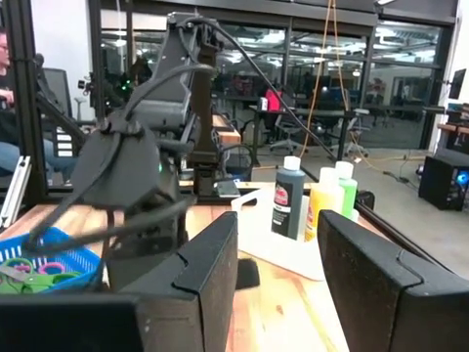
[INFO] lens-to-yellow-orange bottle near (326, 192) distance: 453 millimetres
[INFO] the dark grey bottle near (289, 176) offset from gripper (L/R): right 48 millimetres
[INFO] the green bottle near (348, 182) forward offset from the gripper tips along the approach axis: 379 millimetres
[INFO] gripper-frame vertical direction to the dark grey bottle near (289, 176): down
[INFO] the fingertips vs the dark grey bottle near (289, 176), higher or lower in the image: lower
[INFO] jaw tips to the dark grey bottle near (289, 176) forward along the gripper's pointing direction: 406 millimetres
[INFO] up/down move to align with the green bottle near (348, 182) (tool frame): down 134 millimetres
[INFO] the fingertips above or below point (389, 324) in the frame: above
